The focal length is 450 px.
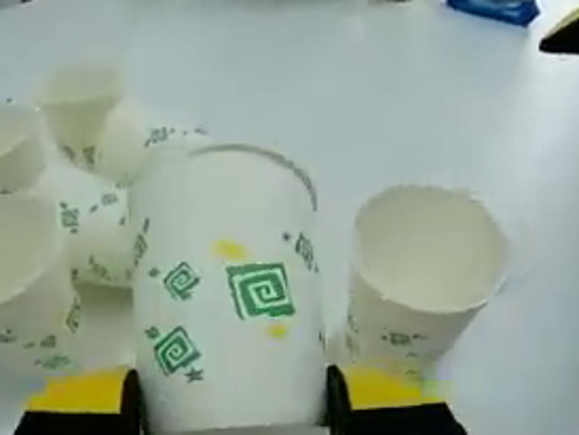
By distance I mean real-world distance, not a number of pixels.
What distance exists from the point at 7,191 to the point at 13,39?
59.9cm

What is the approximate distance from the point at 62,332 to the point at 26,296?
3.9 cm

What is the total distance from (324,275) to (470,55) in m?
0.426

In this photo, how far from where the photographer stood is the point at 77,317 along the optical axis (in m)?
0.201

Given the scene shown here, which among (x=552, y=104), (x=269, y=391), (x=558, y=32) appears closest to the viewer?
(x=269, y=391)

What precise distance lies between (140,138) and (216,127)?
13.1 cm

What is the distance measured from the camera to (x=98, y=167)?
0.284m

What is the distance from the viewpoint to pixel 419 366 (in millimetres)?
194

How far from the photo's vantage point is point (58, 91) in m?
0.280

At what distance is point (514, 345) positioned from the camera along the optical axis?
0.755ft

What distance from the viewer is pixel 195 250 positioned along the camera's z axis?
114 mm

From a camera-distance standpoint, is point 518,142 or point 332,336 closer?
point 332,336

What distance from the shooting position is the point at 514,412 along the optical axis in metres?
0.199

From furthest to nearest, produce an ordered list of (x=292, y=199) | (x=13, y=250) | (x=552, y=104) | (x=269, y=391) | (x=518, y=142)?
(x=552, y=104)
(x=518, y=142)
(x=13, y=250)
(x=292, y=199)
(x=269, y=391)

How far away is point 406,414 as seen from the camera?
87 mm

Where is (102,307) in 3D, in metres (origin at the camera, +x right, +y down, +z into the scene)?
(-0.110, 0.056, 0.247)

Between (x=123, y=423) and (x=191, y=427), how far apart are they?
0.017m

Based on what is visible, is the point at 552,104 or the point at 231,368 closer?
the point at 231,368

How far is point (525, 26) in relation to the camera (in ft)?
2.147

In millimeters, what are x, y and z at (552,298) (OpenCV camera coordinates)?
(172, 57, 252)

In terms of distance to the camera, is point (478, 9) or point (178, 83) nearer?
point (178, 83)

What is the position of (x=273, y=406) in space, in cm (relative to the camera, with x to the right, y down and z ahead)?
(-0.3, 4.4, 9.7)
